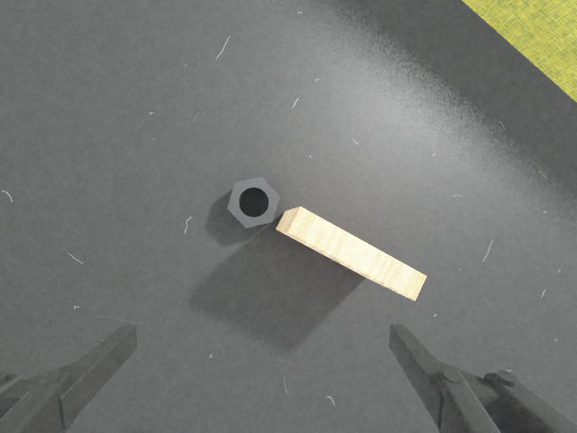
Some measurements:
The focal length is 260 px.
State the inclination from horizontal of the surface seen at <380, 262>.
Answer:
0 deg.
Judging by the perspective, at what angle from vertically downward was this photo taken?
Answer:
8 deg.
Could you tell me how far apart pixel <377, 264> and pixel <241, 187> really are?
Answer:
12 cm.
